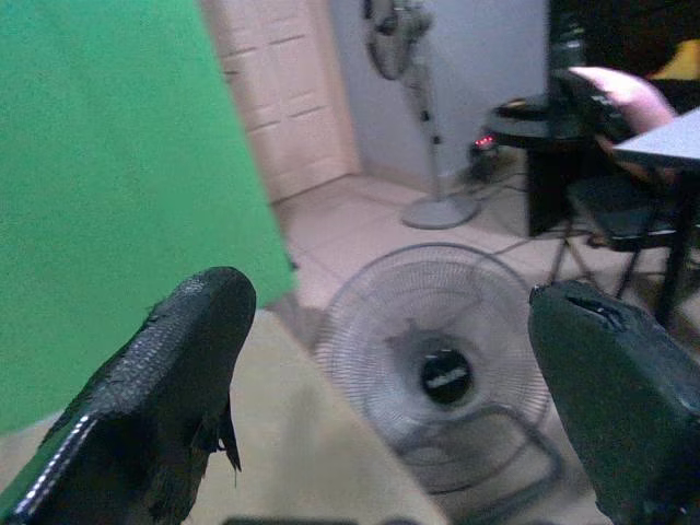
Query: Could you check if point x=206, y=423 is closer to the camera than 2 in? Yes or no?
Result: No.
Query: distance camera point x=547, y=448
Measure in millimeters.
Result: 883 mm.
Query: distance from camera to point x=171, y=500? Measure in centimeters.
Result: 6.6 cm.
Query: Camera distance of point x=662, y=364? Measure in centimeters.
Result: 6.4 cm.
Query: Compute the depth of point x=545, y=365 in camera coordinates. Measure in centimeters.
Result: 9.4 cm.
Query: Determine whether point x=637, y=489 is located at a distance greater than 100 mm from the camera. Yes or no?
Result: No.
